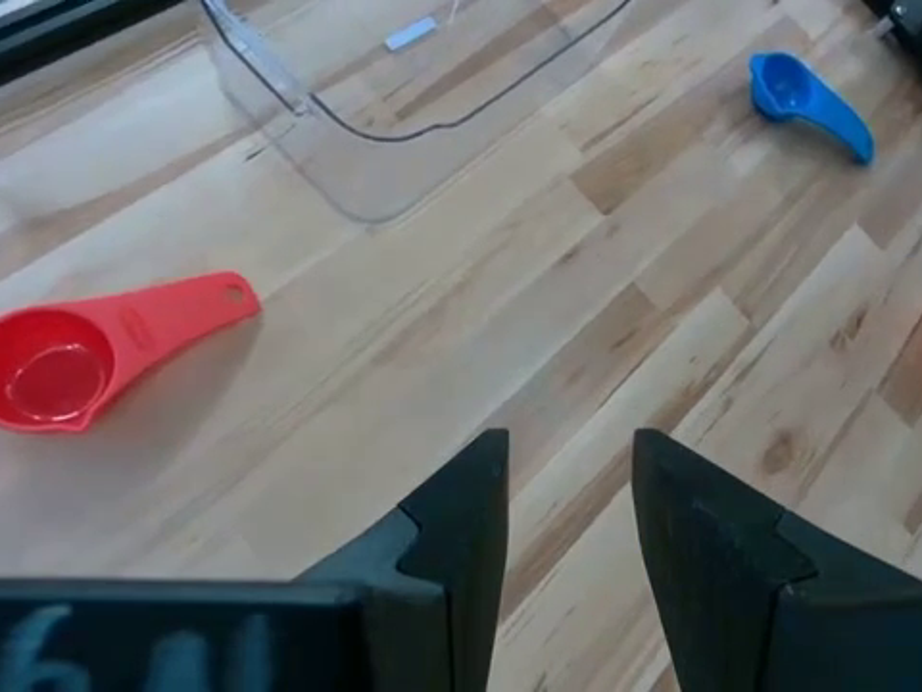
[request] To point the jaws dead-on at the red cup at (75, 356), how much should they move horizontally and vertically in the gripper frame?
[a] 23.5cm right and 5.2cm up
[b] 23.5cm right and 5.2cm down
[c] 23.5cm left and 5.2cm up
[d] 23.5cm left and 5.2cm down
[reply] [d] 23.5cm left and 5.2cm down
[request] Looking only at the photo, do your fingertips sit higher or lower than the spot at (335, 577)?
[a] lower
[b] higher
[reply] [b] higher
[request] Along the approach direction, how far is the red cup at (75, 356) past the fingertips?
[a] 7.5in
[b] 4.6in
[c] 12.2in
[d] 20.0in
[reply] [a] 7.5in
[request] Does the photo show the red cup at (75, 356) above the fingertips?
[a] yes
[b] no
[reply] [a] yes
